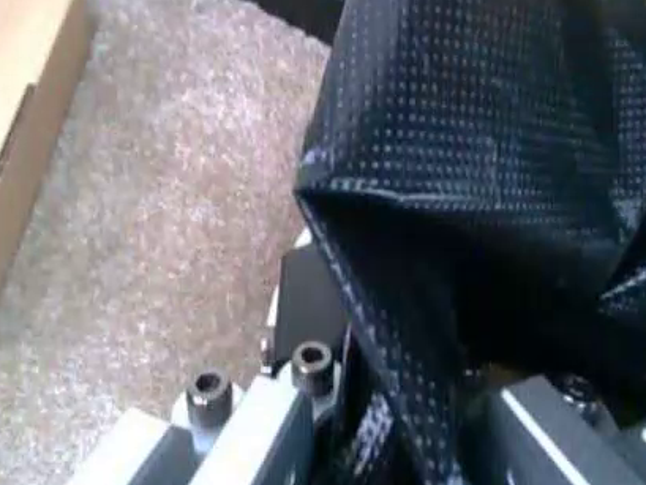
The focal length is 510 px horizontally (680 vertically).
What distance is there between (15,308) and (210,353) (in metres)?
0.13

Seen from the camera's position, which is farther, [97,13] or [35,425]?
[97,13]

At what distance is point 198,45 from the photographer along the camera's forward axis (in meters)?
0.41

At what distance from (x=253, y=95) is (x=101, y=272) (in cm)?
15.6

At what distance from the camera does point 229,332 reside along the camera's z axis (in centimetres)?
35.9

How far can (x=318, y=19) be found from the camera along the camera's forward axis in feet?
1.41

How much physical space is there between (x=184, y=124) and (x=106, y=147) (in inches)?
2.27

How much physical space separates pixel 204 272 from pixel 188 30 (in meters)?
0.15

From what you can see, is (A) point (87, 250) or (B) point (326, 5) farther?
(B) point (326, 5)

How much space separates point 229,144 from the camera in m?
0.40

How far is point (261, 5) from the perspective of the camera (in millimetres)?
429

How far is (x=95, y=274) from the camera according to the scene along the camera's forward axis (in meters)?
0.34

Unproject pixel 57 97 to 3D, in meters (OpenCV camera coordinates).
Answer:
(-0.178, -0.073, 0.336)

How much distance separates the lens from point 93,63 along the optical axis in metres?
0.38

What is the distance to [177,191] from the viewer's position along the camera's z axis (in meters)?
0.37

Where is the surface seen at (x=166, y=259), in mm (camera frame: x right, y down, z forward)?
(-110, 9, 359)

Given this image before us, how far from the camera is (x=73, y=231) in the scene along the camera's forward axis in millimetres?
343

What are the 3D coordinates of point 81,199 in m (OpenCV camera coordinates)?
(-0.168, -0.022, 0.350)

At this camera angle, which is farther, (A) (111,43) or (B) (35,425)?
(A) (111,43)

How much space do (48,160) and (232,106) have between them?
0.14 meters

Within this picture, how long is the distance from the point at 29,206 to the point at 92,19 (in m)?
0.12
